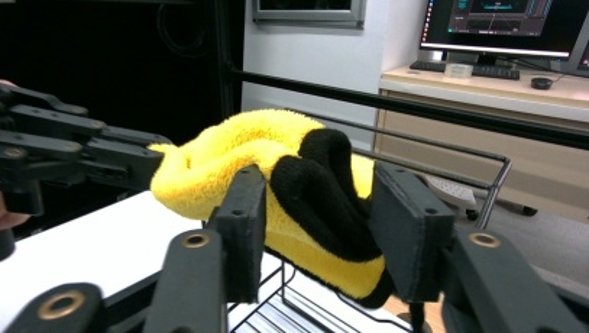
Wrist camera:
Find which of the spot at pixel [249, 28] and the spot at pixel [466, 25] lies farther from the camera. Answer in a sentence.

Of the two, the spot at pixel [249, 28] and the spot at pixel [466, 25], the farther is the spot at pixel [249, 28].

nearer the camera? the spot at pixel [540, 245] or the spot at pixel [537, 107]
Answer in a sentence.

Depth-wise, of the spot at pixel [540, 245] and the spot at pixel [537, 107], the nearer is the spot at pixel [537, 107].

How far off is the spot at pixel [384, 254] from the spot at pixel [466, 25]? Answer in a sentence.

The Euclidean distance from the spot at pixel [466, 25] to the spot at pixel [384, 254] measures 171 cm.

